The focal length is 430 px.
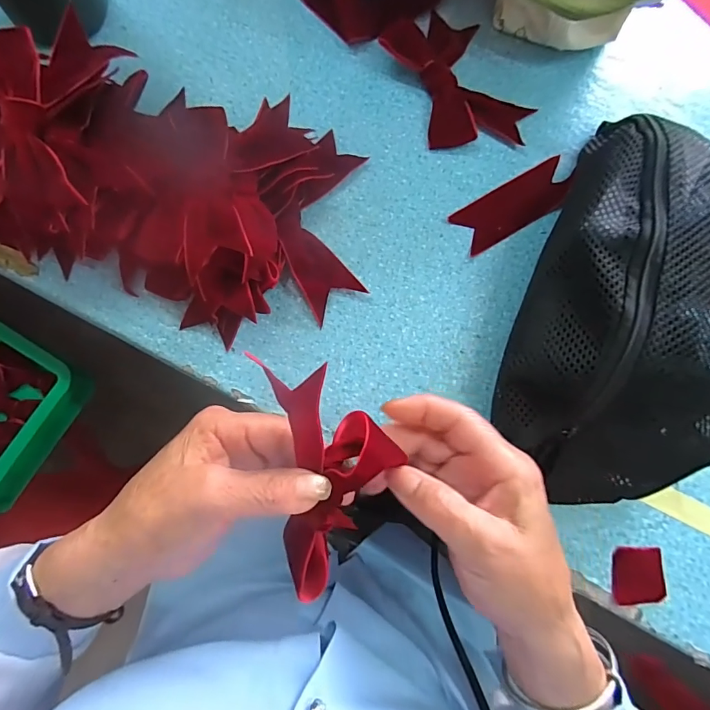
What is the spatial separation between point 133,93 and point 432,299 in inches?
10.24

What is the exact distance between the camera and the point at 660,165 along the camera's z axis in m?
0.272

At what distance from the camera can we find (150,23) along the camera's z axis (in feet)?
1.103

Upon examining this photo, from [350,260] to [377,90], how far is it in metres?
0.157

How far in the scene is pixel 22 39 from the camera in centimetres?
23.6

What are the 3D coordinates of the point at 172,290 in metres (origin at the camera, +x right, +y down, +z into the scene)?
(-0.128, -0.046, 0.286)

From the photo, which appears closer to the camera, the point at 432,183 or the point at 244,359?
the point at 244,359

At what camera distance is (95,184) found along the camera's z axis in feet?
0.775

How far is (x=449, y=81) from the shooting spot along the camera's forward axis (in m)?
0.345

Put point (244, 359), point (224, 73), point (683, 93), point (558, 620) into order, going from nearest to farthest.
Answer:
point (558, 620) < point (244, 359) < point (224, 73) < point (683, 93)

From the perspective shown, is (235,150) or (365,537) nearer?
(235,150)

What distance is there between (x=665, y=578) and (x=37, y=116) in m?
0.508

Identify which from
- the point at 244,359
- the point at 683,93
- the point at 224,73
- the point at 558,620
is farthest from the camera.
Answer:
the point at 683,93

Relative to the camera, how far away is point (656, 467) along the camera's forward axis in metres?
0.285

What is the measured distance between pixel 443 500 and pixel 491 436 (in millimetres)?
44

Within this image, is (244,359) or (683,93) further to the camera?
(683,93)

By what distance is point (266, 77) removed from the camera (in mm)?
340

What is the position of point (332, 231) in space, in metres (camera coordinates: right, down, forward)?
(-0.019, -0.098, 0.326)

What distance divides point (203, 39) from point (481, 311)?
1.083ft

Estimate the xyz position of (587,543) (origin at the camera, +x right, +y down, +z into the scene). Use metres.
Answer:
(0.154, 0.125, 0.311)

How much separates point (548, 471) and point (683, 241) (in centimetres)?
15.6

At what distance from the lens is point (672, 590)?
1.027 ft

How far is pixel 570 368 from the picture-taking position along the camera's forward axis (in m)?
0.264
